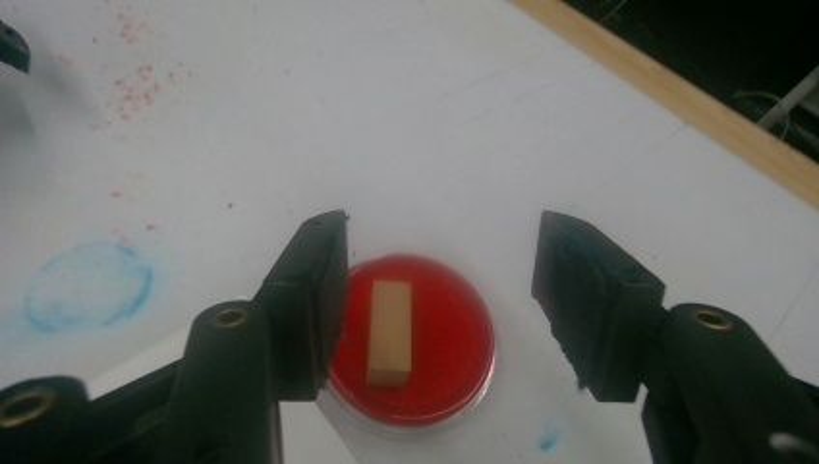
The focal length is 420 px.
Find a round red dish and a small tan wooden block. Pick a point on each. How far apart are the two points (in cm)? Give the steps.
Round red dish: pixel (445, 339), depth: about 18.1 cm
Small tan wooden block: pixel (389, 335), depth: about 15.6 cm
Gap in the image plane: about 2.4 cm
Depth gap = 18.1 - 15.6 = 2.5 cm
Distance = sqrt(gap in the image plane^2 + depth gap^2) = sqrt(2.4^2 + 2.5^2) = 3.5 cm
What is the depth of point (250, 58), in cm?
29.2
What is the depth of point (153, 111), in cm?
25.1
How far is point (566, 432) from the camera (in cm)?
18.0
